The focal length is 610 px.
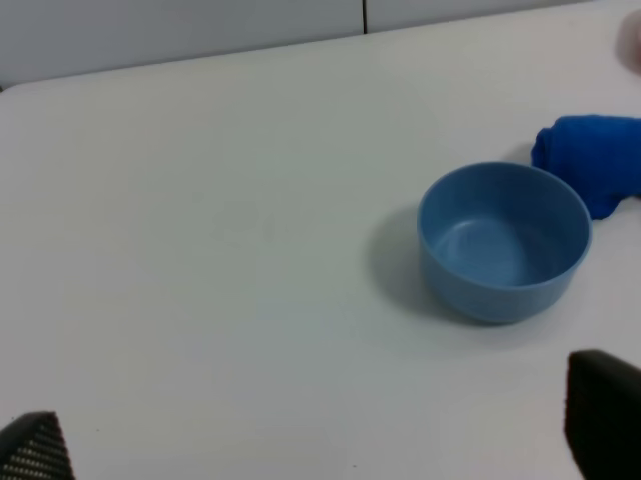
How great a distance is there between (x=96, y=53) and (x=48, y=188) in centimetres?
18.8

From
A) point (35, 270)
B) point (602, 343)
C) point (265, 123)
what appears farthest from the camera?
point (265, 123)

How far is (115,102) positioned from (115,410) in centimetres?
34.8

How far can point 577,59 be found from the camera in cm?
62.5

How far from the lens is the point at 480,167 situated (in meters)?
0.45

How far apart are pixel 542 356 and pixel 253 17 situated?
45.4 cm

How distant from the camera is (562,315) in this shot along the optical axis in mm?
427

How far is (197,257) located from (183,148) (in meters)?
0.14

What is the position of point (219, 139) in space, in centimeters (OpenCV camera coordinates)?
(-9.4, -9.2, 57.9)

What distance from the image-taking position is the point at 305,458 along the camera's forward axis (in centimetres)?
37.3

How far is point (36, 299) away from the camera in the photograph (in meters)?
0.47

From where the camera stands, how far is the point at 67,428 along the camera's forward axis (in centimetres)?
39.7

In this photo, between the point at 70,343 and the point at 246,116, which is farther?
the point at 246,116

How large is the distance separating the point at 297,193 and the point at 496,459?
26.3 cm

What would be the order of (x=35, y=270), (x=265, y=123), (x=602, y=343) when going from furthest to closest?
(x=265, y=123)
(x=35, y=270)
(x=602, y=343)

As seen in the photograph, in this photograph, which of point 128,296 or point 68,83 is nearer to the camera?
point 128,296

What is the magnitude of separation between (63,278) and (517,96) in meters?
0.44

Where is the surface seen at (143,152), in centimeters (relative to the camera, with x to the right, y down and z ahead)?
(-16.4, -7.9, 57.4)

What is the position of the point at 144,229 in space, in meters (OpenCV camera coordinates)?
(-0.145, -0.006, 0.508)

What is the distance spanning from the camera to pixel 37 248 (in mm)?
503

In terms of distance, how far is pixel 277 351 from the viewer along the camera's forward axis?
0.42 meters

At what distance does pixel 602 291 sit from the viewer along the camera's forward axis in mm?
440

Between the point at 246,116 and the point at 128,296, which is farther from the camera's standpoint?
the point at 246,116
